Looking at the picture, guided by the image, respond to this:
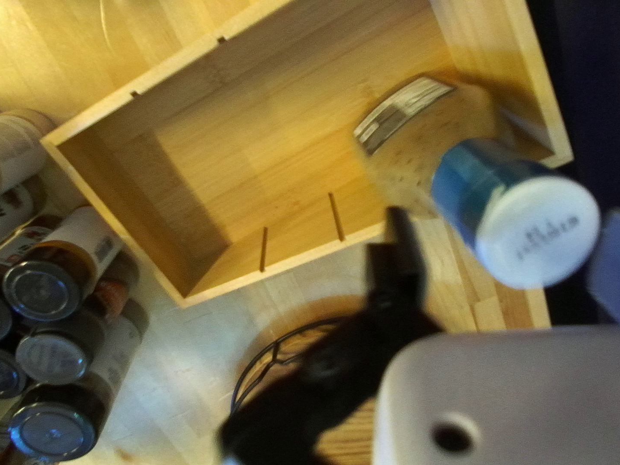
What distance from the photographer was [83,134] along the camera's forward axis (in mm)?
320

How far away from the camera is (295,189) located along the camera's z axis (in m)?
0.364

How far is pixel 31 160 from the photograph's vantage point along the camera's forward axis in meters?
0.306

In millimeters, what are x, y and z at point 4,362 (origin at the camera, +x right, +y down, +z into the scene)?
(-195, 83, 299)

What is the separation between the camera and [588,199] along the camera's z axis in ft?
0.424

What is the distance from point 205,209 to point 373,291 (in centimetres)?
27.3

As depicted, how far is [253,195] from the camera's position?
364 millimetres

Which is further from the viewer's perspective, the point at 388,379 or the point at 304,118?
the point at 304,118

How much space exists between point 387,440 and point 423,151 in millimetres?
172

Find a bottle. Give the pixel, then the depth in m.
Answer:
(416,159), 0.220 m

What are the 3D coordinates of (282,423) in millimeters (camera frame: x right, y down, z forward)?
(-5, 37, 90)

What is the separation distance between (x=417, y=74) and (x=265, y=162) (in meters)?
0.132

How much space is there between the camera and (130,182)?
0.347 metres

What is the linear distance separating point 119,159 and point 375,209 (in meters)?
0.197

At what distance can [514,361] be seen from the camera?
0.074 metres

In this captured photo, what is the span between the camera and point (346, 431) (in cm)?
45.7

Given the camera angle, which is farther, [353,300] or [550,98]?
[353,300]

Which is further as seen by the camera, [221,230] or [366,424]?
[366,424]
